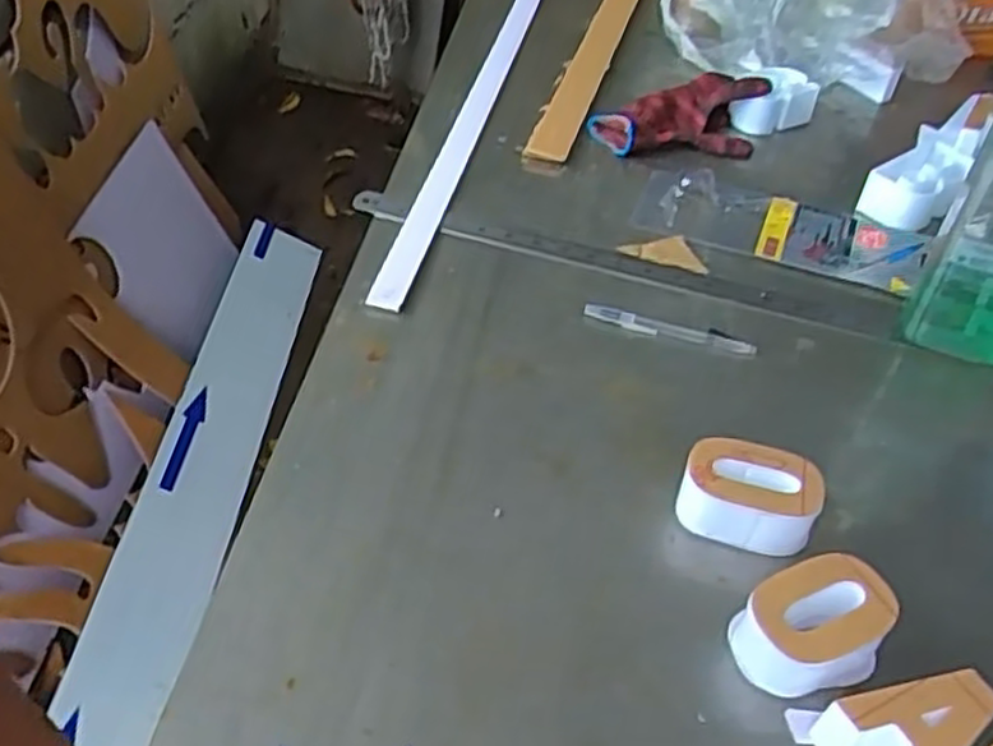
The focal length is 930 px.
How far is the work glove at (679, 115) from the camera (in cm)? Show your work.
Edges: (586, 127), (771, 85)
True size across the line of sight ≈ 19.5 cm
Size in the image = √((771 − 586)² + (127 − 85)²) = 190 px
Depth = focal length × true size / size in the image = 930 × 19.5 / 190 = 95.4 cm
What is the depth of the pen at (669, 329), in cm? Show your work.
Edges: (583, 310), (756, 350)
True size across the line of sight ≈ 14.3 cm
Size in the image = √((756 − 583)² + (350 − 310)²) = 178 px
Depth = focal length × true size / size in the image = 930 × 14.3 / 178 = 74.7 cm
